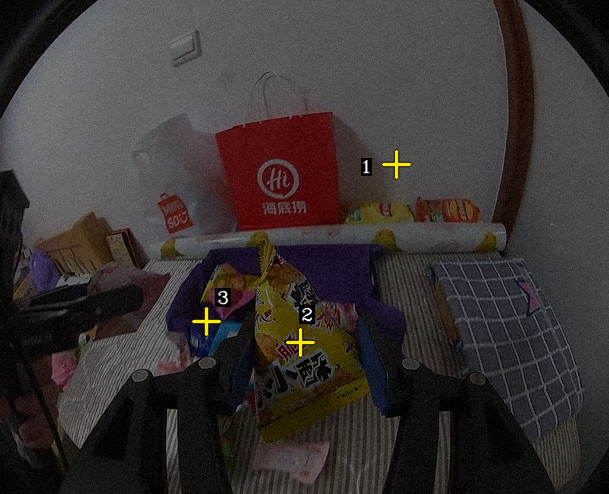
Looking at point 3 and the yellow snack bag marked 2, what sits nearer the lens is the yellow snack bag marked 2.
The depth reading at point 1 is 0.498 m.
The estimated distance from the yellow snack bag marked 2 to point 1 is 0.524 m.
